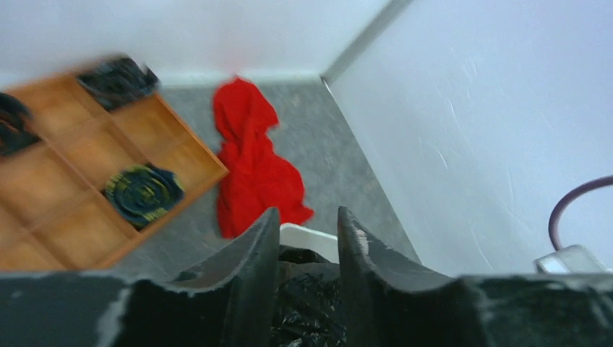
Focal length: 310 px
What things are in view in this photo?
In view are a wooden divided box holding dark bundles, a red cloth on a grey floor, white walls, a black crumpled item near the gripper's fingers, something white behind it, and a dark cable on the right.

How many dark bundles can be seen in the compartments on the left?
There are three dark bundles in the compartments.

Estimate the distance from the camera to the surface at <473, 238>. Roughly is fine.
approx. 28 in

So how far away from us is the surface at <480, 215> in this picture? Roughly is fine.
approx. 28 in

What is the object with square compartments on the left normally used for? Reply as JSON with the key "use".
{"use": "storing and sorting small items"}

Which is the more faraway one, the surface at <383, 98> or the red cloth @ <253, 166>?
the surface at <383, 98>

